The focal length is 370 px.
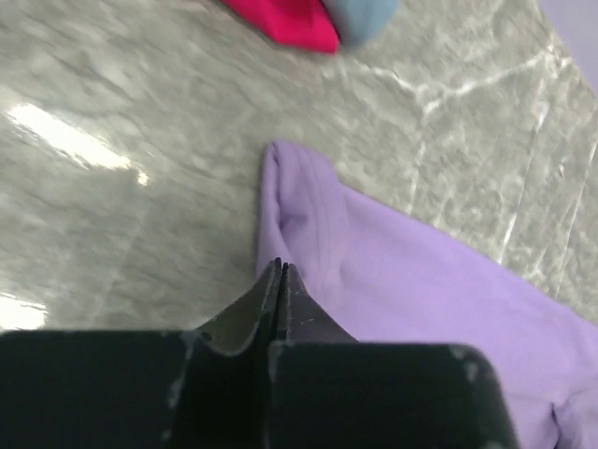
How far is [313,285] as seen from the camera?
22.7 cm

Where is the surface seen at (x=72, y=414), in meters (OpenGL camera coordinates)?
(-0.018, -0.015, -0.029)

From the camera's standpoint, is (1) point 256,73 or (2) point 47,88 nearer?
(2) point 47,88

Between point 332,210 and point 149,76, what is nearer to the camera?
point 149,76

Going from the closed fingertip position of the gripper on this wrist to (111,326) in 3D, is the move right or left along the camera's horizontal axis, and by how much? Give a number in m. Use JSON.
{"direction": "left", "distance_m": 0.090}

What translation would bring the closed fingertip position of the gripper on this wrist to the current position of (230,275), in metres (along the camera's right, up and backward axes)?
(-0.033, -0.011, -0.064)

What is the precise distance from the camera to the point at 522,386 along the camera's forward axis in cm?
35.2

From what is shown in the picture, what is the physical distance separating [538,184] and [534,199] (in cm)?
1.5

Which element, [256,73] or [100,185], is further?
[256,73]

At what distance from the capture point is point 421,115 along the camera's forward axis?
270 millimetres

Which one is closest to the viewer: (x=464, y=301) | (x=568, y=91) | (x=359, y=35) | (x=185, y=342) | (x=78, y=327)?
(x=185, y=342)

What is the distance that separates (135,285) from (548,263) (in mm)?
381

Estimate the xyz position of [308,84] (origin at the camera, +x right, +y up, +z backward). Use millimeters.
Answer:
(7, 88, -225)

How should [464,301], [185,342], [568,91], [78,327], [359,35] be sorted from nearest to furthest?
1. [185,342]
2. [78,327]
3. [359,35]
4. [464,301]
5. [568,91]

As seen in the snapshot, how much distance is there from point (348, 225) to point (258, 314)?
0.159m

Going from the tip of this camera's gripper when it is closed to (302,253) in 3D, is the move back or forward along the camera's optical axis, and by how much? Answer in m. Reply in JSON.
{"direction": "forward", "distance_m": 0.069}

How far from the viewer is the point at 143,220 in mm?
189

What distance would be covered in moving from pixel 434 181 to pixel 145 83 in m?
0.211

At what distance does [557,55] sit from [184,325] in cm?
40.1

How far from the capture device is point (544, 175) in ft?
1.144

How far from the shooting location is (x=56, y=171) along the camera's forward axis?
0.557 feet

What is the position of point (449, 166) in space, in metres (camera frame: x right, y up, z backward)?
(0.120, 0.048, -0.288)

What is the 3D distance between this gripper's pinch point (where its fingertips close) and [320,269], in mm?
81

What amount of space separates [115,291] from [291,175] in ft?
0.373

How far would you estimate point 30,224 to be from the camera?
16.7cm

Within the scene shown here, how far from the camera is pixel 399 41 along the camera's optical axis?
0.254m

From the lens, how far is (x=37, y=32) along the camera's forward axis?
16.2 centimetres
